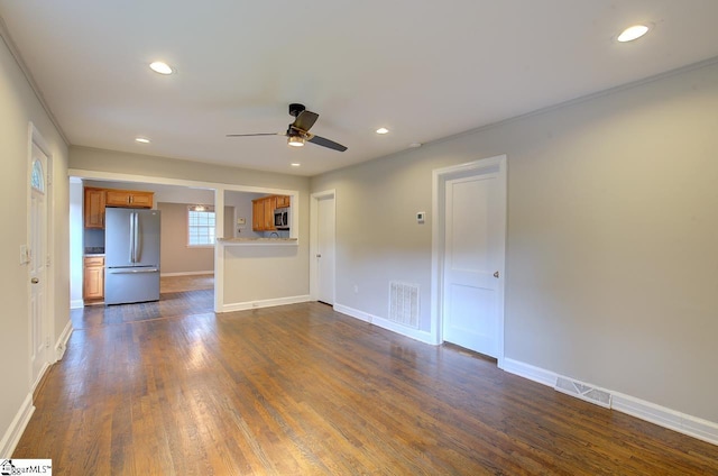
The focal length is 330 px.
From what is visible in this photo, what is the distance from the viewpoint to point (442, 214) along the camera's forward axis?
13.4ft

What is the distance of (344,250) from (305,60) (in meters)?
3.72

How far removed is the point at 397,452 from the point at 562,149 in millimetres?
2779

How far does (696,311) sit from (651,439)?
36.3 inches

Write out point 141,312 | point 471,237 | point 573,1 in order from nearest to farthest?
point 573,1 < point 471,237 < point 141,312

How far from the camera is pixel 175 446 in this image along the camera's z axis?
82.6 inches

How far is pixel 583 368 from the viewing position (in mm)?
2777

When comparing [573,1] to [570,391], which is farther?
[570,391]

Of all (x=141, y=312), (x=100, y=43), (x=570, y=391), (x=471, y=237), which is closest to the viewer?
(x=100, y=43)

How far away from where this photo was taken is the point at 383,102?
2.95m

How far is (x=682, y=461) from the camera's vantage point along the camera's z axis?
2.00m

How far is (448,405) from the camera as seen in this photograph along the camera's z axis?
263cm

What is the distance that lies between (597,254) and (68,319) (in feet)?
20.6

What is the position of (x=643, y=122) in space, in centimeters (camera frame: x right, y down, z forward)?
(214, -87, 248)

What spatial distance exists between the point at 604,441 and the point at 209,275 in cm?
1009

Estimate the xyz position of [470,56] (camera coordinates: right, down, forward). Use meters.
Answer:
(0.74, -1.20, 2.18)

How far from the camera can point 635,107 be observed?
2.52 metres

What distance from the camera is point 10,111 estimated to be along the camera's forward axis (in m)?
2.07

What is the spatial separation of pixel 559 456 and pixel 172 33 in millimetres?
3487

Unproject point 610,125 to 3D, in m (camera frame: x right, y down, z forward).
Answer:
(2.02, -0.90, 2.63)

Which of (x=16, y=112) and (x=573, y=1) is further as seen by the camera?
(x=16, y=112)

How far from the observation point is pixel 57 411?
8.14 feet

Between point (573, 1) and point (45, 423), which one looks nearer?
point (573, 1)
